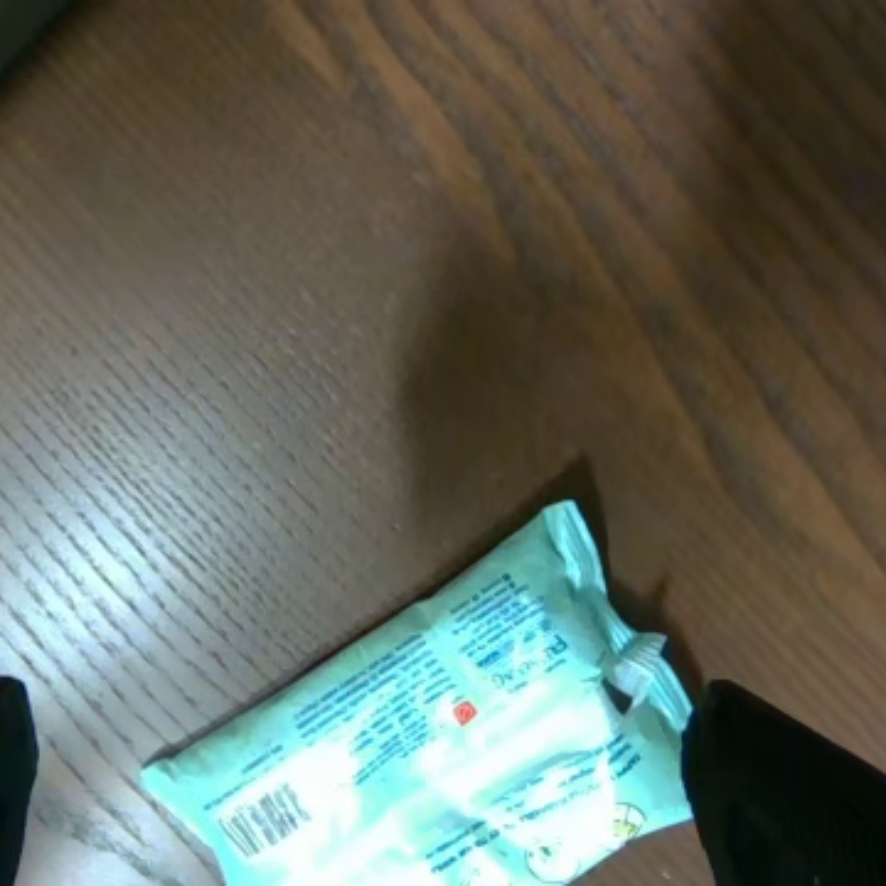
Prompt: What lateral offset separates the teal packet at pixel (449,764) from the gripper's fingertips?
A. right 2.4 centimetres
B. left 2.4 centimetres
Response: A.

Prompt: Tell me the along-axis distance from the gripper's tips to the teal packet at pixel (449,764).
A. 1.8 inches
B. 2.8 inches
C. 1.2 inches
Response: B.

